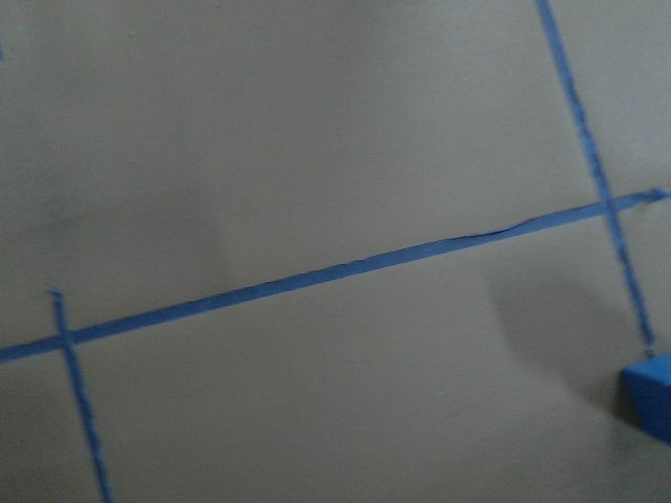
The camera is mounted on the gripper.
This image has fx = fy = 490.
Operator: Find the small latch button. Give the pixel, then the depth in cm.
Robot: Not in view.
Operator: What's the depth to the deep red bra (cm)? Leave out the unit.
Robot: Can't see any deep red bra.
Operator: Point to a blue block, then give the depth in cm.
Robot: column 651, row 398, 33.1 centimetres
